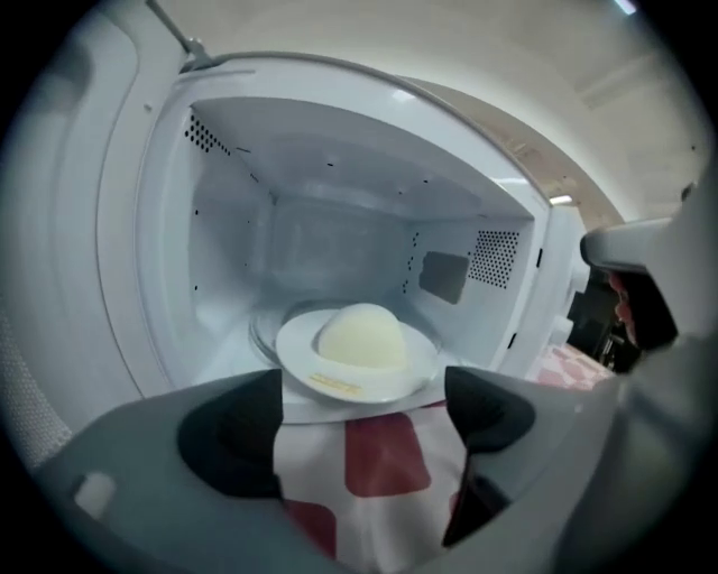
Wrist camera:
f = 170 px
Of the spot at pixel (482, 147) and the spot at pixel (374, 243), which lies nearer to the camera?
The nearer one is the spot at pixel (482, 147).

Report the depth value at the spot at pixel (264, 346).
Around 146 millimeters.

Now find how far the spot at pixel (482, 147) is from the spot at pixel (374, 243).
280 millimeters or so.

What's nearer the camera in this picture, the spot at pixel (228, 301) or the spot at pixel (465, 182)?
The spot at pixel (465, 182), it seems.

Please tell me the depth of the spot at pixel (383, 258) as seen from the camera.
Somewhere near 370 millimeters.

Distance between the spot at pixel (228, 301) and the spot at pixel (294, 333) please
Estimated: 95 millimeters.

What depth does the camera see the spot at pixel (294, 333) at?
The depth is 160 millimeters.

Quick check: how far is the spot at pixel (383, 258) from the spot at pixel (264, 346)?
Roughly 292 millimeters in a straight line.

